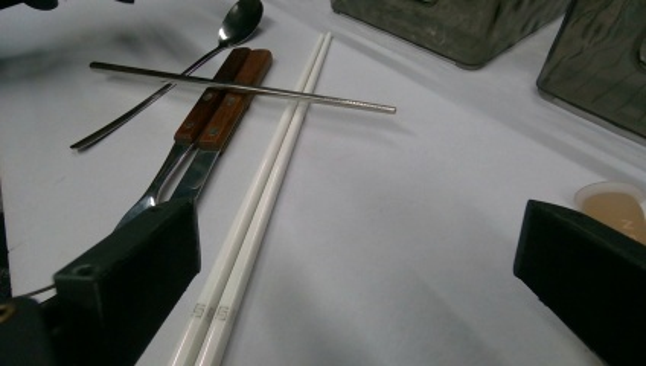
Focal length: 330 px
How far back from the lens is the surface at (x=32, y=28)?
369 millimeters
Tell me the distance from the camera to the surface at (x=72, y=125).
231 millimeters
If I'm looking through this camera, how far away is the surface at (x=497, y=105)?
182 millimeters
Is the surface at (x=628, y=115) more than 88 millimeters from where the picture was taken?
yes
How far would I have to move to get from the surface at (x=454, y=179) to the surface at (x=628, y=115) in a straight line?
85 millimeters
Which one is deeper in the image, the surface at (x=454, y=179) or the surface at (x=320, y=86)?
the surface at (x=320, y=86)
